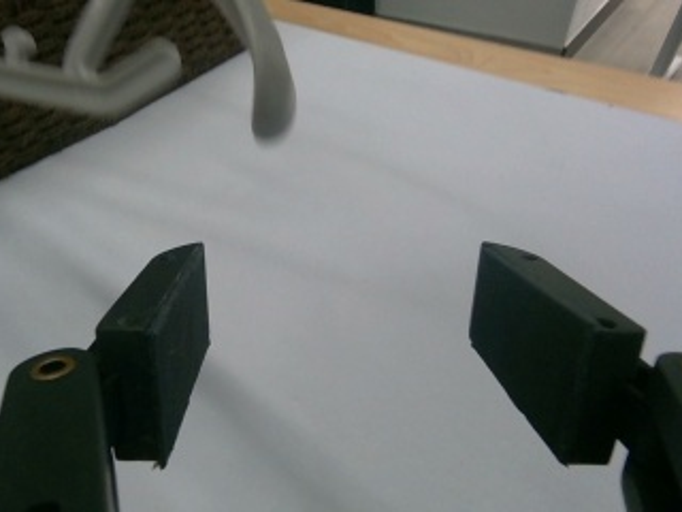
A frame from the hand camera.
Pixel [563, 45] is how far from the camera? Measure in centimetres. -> About 161.3 cm
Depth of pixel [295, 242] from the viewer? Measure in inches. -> About 11.6 in
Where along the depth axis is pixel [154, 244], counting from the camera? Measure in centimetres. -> About 29.8 cm
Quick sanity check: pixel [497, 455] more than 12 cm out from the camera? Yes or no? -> Yes
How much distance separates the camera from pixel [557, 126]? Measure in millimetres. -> About 358 mm
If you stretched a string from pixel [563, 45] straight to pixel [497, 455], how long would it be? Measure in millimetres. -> About 1749 mm
